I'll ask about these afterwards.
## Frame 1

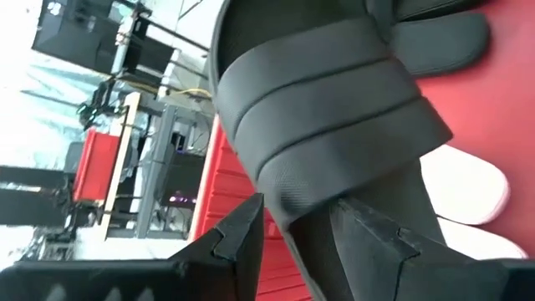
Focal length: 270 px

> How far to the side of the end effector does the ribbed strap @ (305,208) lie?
Right: 0.4 centimeters
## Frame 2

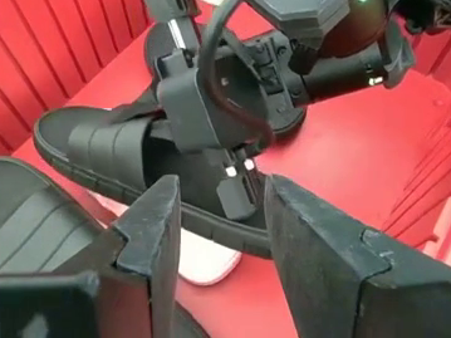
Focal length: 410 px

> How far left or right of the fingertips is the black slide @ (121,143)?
Left: 5.9 centimeters
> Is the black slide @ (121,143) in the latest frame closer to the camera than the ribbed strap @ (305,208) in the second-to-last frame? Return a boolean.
False
